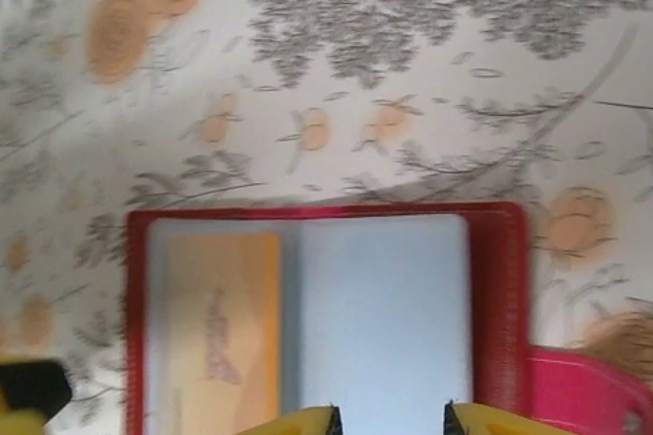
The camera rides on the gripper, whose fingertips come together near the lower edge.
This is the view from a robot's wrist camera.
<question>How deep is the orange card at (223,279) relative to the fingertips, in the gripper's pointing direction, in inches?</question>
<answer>Roughly 3.8 inches.</answer>
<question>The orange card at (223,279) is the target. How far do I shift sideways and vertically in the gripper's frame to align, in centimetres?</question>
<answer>It's 5.8 centimetres left and 2.7 centimetres down in the gripper's frame.</answer>
